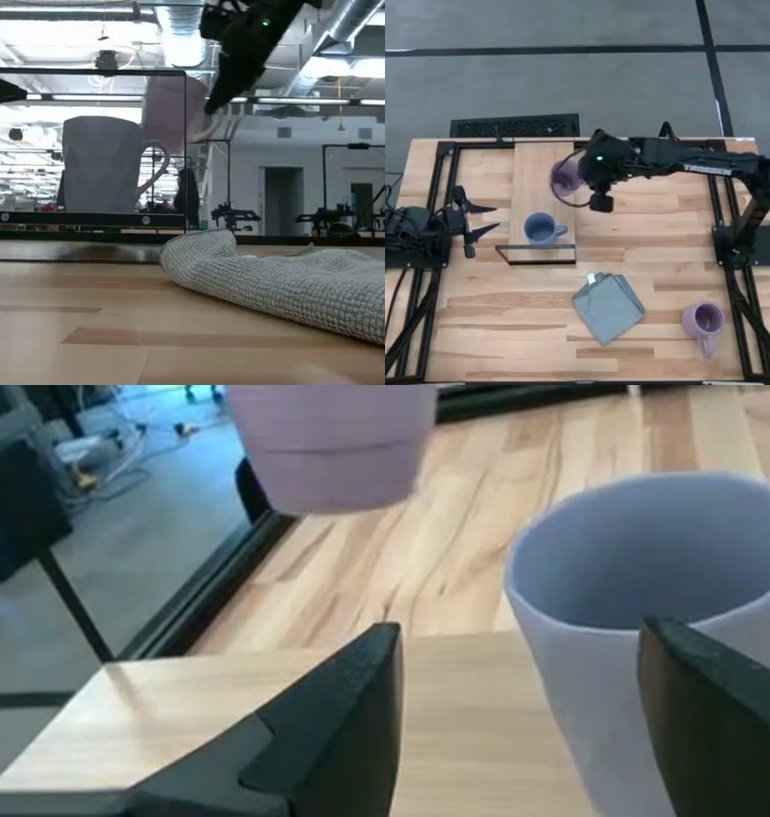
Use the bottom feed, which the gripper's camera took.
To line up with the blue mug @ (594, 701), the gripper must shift right.
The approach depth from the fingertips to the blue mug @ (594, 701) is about 3.0 inches.
